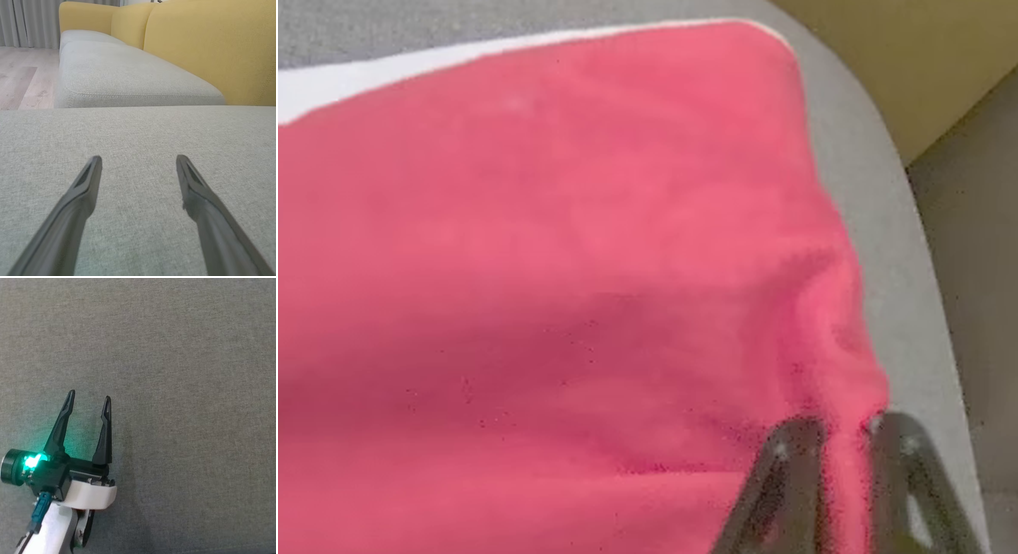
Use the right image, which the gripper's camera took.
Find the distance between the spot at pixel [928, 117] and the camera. About 51.4cm.
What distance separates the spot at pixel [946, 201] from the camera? About 58.3cm.
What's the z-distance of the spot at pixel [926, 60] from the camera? About 47.1cm.
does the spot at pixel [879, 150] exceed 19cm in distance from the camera Yes.
